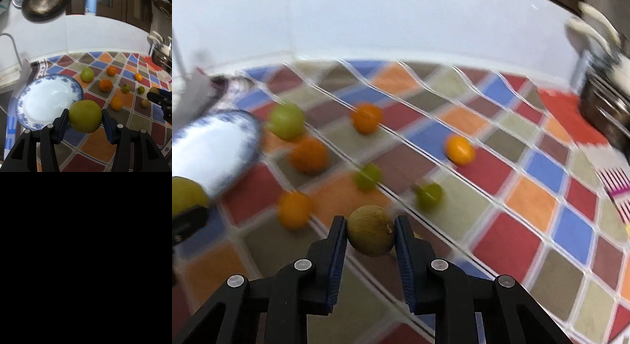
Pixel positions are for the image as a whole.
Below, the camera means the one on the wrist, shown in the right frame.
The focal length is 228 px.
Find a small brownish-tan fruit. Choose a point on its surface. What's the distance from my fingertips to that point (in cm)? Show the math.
Where the fingertips would meet: pixel (371, 223), depth ≈ 12.9 cm
Small brownish-tan fruit: pixel (371, 230), depth ≈ 10.5 cm
Forward = object depth - fingertip depth = 10.5 - 12.9 = -2.4 cm
Right of the fingertips ≈ -0.1 cm
Down from the fingertips ≈ -0.3 cm
Straight-line distance = sqrt(forward^2 + right^2 + down^2) = sqrt((-2.4)^2 + (-0.1)^2 + (-0.3)^2) = 2.4 cm
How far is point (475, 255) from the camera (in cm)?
18.0
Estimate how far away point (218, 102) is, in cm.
38.4
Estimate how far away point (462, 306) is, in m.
0.05
